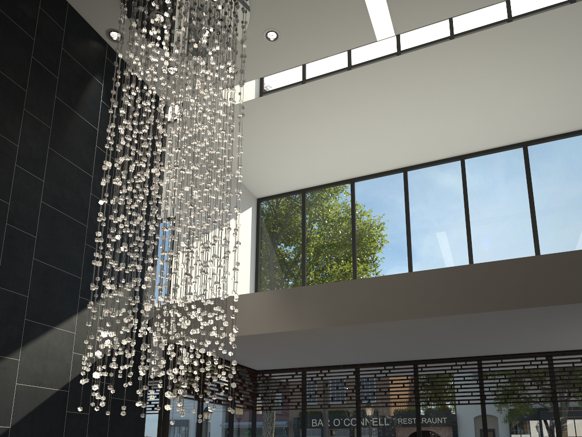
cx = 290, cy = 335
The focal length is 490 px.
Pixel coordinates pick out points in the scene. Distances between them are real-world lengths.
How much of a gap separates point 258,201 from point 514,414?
17.9ft

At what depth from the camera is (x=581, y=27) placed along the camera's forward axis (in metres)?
5.25

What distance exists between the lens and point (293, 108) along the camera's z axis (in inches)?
257

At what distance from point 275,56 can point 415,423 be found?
5020mm

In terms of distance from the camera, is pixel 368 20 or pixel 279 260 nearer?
pixel 368 20

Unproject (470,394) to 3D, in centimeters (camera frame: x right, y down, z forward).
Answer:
(246, 80, 673)

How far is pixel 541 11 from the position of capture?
199 inches

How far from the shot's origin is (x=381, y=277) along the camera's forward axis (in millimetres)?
5131

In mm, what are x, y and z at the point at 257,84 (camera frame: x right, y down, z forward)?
(-413, -3125, 6087)

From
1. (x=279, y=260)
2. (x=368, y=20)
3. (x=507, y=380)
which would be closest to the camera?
(x=368, y=20)

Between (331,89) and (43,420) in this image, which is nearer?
(43,420)

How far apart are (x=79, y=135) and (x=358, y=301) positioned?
3.32 meters

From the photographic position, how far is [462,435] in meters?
6.66

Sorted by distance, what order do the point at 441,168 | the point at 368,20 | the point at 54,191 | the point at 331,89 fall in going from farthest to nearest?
the point at 441,168
the point at 331,89
the point at 368,20
the point at 54,191

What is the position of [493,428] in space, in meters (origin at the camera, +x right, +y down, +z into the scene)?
(2.69, 1.23, 6.53)

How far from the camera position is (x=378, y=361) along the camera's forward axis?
7.13 metres

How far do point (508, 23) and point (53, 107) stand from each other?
4.75 meters

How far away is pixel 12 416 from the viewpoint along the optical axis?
403 cm

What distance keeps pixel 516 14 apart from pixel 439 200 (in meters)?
2.72

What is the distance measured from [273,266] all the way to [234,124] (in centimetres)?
404

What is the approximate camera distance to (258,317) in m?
5.60

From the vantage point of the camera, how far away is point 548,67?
5.80 metres
